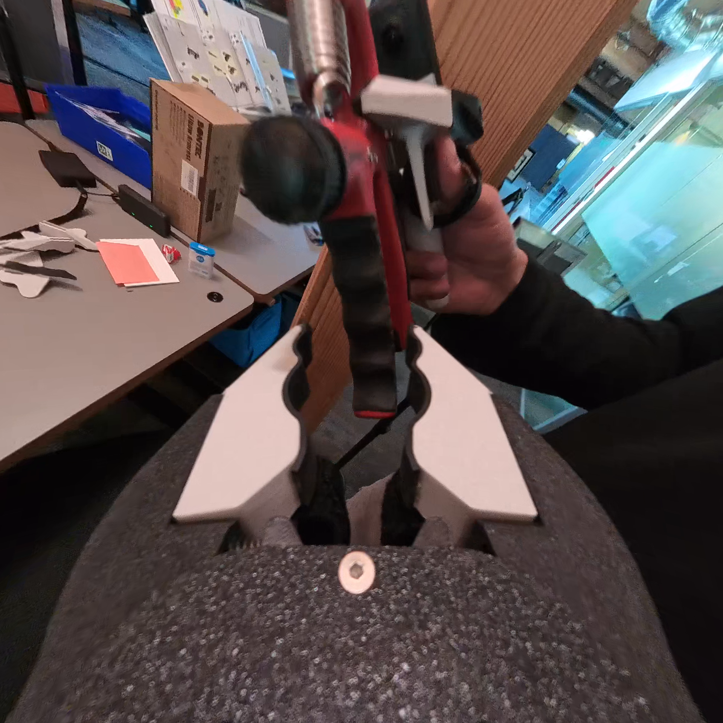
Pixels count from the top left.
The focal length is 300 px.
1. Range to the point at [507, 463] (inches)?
It's about 2.9 in away.
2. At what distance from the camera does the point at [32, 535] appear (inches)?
I'd say 18.7 in.
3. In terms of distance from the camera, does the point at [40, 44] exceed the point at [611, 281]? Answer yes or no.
no
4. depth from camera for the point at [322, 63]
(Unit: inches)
Depth: 3.4 in.
